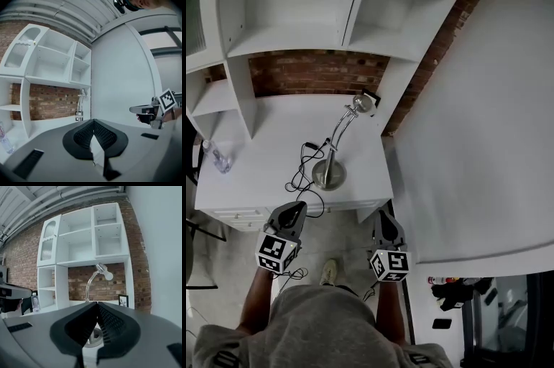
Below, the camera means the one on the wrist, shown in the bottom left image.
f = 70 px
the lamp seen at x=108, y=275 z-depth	430 millimetres
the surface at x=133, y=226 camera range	777 millimetres
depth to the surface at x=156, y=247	515 millimetres
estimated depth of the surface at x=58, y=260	748 millimetres
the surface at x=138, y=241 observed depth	770 millimetres
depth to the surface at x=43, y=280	845 millimetres
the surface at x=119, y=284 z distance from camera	844 millimetres
